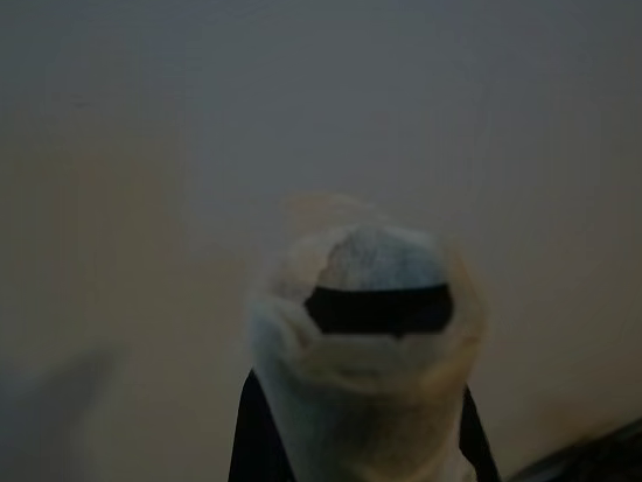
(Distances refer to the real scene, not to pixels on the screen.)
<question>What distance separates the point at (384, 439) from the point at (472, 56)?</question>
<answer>Around 7.9 inches.</answer>
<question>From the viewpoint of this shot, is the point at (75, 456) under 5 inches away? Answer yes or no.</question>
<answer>No.</answer>
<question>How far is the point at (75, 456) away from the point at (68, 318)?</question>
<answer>Around 4.4 inches.</answer>
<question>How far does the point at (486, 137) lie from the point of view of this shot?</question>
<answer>Around 10.0 inches.</answer>
